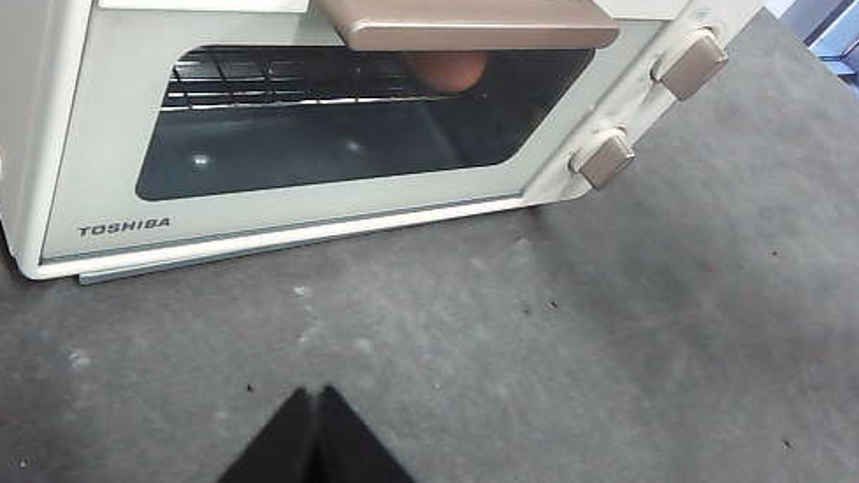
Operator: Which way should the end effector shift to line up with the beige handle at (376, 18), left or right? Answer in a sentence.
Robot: Relative to the gripper, the beige handle at (376, 18) is on the right.
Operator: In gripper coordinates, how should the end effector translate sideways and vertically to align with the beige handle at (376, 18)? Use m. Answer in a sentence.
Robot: The in-plane displacement from the gripper axis to the beige handle at (376, 18) amounts to 0.019 metres right and 0.040 metres up.
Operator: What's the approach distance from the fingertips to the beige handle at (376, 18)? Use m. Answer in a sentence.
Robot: Projected onto the approach axis, the distance from the fingertips to the beige handle at (376, 18) comes to 0.164 metres.
